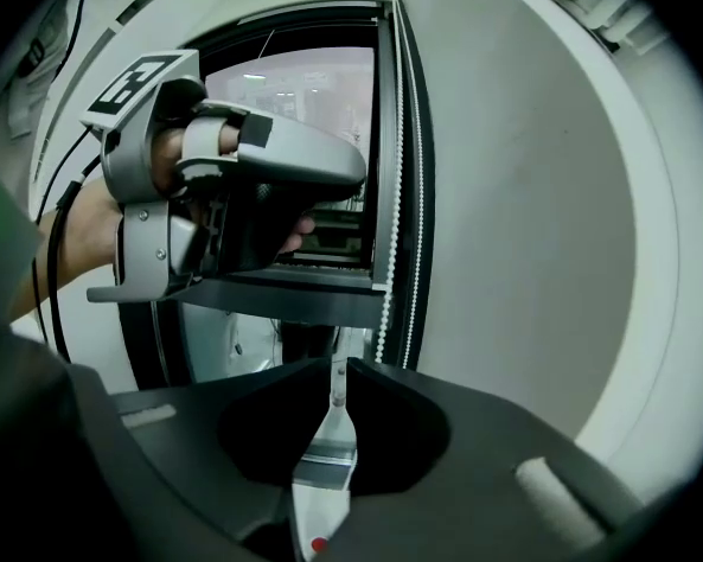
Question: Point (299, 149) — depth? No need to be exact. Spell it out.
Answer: Ninety-six millimetres.

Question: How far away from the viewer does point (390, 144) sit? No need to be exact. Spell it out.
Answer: Two hundred sixty-four millimetres.

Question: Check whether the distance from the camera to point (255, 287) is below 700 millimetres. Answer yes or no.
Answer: Yes.

